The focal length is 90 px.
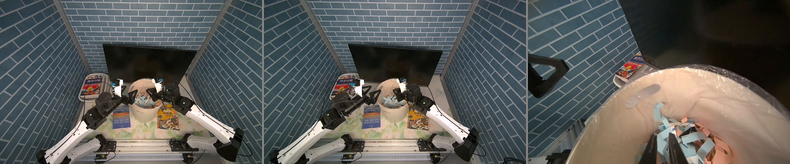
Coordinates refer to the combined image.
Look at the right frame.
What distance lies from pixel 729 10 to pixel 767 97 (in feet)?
0.366

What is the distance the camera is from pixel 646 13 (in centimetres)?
23.0

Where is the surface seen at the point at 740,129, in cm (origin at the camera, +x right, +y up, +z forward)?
(13.5, -7.0, 15.3)

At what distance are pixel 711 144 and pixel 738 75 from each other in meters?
0.187

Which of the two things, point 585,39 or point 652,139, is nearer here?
point 652,139

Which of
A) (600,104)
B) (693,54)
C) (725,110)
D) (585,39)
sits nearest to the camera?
(725,110)

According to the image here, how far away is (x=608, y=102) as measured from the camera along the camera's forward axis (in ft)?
0.583

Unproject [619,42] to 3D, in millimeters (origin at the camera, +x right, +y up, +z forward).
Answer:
(-271, 256, 612)

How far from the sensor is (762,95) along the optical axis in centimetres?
10.5

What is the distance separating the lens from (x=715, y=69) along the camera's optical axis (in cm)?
15.0

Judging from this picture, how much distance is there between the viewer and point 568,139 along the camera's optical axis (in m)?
0.524

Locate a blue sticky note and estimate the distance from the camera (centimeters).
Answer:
(660, 141), 27.3 centimeters

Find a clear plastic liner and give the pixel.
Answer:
(726, 79)

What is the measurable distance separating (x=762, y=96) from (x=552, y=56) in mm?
707

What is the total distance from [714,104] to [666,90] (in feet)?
0.337

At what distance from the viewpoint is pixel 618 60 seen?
647 mm

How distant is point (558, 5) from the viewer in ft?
1.287

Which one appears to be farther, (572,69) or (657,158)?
(572,69)

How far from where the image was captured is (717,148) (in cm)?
22.5
